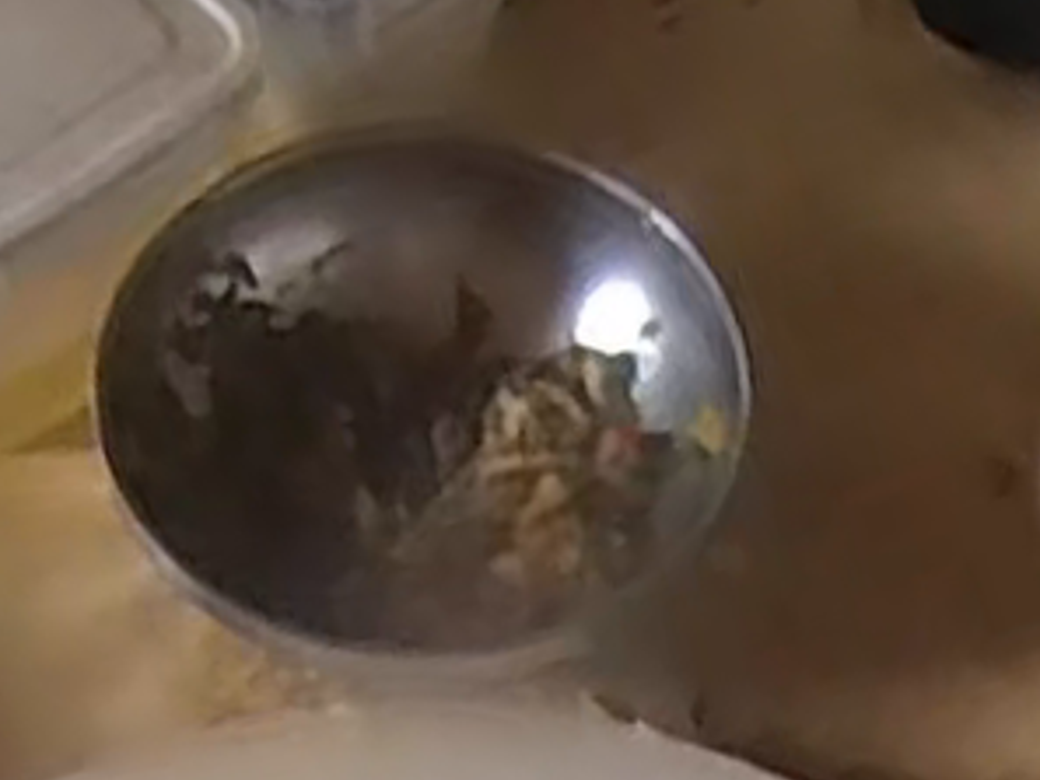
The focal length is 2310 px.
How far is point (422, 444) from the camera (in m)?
0.601
